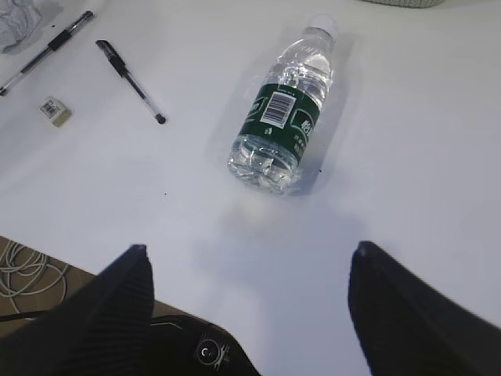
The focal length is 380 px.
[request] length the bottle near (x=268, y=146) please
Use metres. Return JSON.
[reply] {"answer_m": 0.177}
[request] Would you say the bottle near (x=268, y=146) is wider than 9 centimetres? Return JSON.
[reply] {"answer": false}
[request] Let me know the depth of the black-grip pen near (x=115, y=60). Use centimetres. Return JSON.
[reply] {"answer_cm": 45.3}
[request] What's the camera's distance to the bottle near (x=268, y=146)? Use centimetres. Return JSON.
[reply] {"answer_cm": 31.8}
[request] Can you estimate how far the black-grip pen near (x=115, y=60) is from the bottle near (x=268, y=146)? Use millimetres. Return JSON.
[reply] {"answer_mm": 247}
